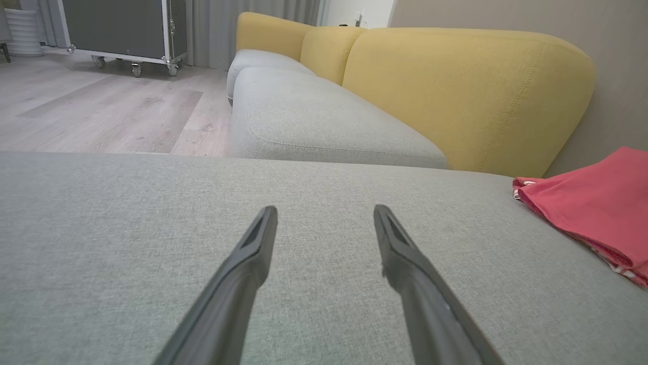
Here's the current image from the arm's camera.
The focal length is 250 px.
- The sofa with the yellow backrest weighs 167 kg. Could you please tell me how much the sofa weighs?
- 167 kg
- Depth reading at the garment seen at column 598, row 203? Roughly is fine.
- 31 cm
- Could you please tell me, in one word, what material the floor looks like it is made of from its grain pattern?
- Wood
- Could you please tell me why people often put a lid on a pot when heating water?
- A lid keeps the heat in, so the water boils faster.
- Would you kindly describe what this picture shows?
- A two-fingered gripper is held over a grey sofa with a yellow backrest, with a folded red cloth on the right and a dark wheeled case on the floor in the background.
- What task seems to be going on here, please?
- A gripper seems to be getting ready to pick up or handle the folded cloth on the sofa.
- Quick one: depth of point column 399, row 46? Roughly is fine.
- 99 cm
